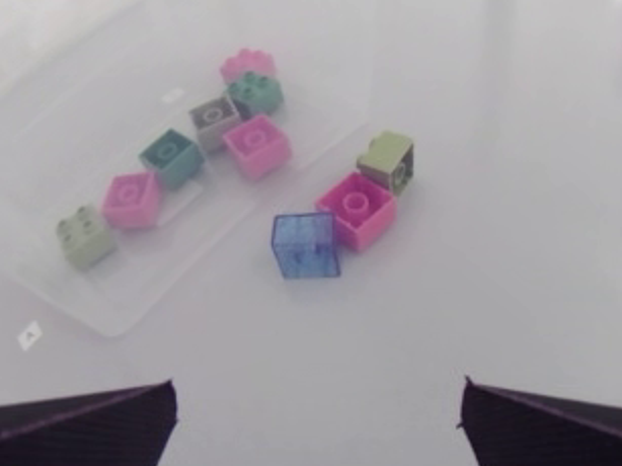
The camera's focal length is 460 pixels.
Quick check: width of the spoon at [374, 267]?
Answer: I'd need a view that shows the spoon, and this one doesn't.
